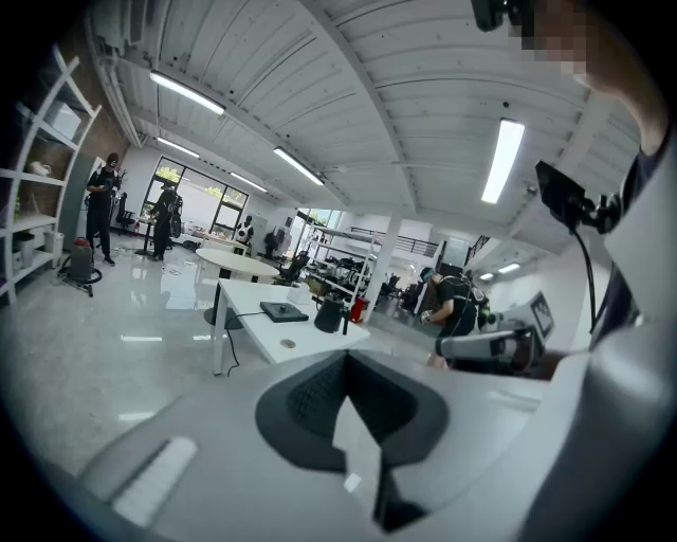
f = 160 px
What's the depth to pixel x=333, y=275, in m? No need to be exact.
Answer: Approx. 3.9 meters.
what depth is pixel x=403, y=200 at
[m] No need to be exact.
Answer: Approx. 3.3 meters.
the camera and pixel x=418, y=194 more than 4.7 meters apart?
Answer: No.
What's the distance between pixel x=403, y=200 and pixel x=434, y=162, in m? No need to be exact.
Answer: Approx. 1.6 meters.
